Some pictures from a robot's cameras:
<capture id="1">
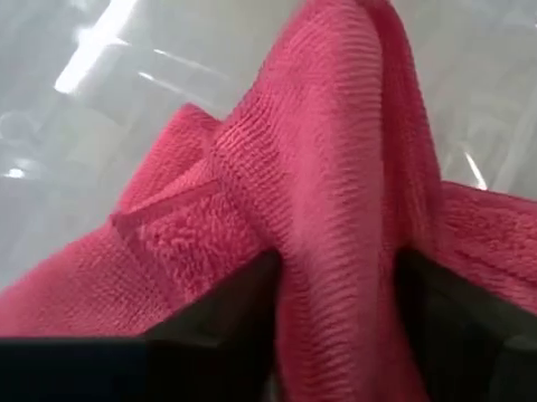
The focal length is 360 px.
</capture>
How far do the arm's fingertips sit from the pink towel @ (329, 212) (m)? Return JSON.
{"result_m": 0.033}
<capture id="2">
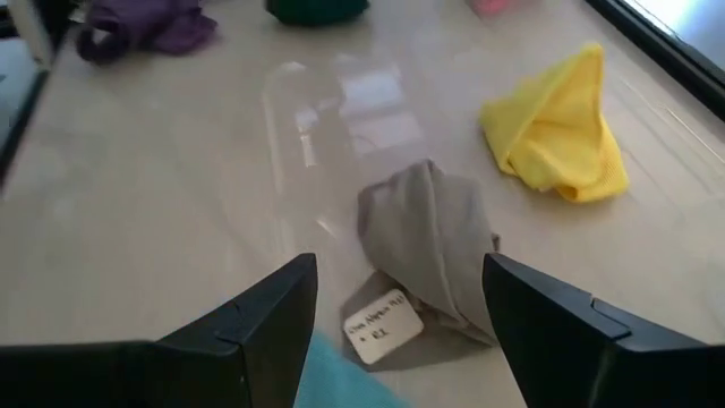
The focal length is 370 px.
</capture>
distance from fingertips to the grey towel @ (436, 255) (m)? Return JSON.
{"result_m": 0.141}
